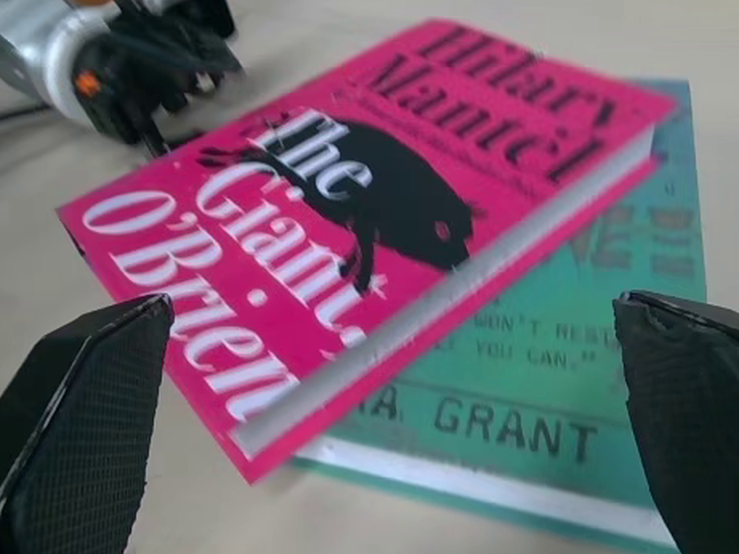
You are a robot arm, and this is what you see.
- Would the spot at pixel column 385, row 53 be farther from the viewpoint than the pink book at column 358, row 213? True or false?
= True
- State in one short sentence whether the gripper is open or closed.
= The gripper is open, with its two fingers wide apart.
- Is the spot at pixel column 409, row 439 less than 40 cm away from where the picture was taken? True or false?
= True
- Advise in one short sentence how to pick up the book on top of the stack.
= Grip it firmly across its closed covers so that it doesn't fall open, and lift it without dragging the book below.
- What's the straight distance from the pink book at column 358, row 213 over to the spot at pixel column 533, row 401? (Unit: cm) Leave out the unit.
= 9.5
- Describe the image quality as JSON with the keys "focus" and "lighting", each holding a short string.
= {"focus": "soft and somewhat blurry", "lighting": "fairly even, without harsh shadows"}
